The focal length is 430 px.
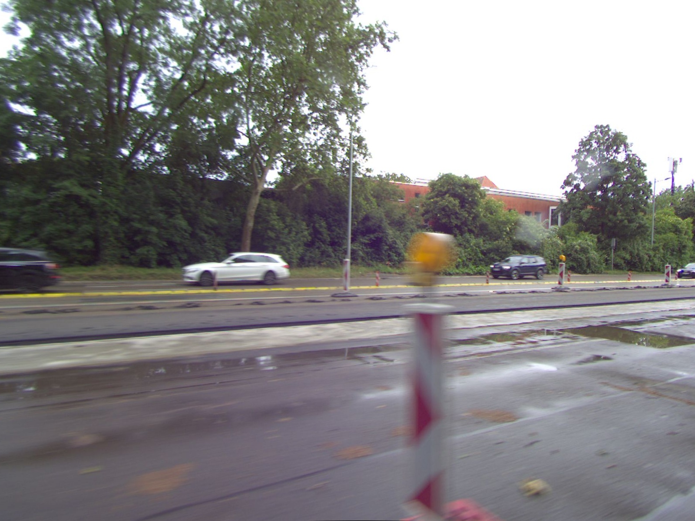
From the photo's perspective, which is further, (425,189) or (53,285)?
(425,189)

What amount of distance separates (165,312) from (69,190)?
16794 millimetres

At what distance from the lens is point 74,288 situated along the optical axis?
15.1m

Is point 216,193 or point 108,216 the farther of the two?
point 216,193

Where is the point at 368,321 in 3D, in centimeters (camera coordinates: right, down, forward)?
(47, 130, 949)

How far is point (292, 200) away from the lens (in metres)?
28.1

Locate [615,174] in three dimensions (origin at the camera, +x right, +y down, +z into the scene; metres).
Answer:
(26.08, -8.05, 40.60)

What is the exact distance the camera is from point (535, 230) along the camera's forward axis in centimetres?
3520

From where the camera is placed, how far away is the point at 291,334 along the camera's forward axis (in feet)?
26.4

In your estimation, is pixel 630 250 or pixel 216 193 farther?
pixel 630 250

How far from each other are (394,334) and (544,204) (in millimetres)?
46460

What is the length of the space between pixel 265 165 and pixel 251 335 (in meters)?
19.2

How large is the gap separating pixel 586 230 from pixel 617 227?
3.96 metres

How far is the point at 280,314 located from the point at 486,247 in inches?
1132

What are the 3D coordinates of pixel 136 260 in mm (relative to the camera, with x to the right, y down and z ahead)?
(-10818, 11, 22492)

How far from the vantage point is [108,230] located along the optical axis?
21.1 metres

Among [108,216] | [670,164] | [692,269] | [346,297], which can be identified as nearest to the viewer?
[346,297]

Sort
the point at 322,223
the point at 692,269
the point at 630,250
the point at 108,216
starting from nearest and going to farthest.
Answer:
the point at 108,216 < the point at 322,223 < the point at 692,269 < the point at 630,250

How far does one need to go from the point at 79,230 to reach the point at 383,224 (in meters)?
18.0

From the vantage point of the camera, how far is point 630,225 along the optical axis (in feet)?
138

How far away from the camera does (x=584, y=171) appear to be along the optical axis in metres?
42.9

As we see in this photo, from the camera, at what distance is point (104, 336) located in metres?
7.46

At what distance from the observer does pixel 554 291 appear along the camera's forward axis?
55.7 feet
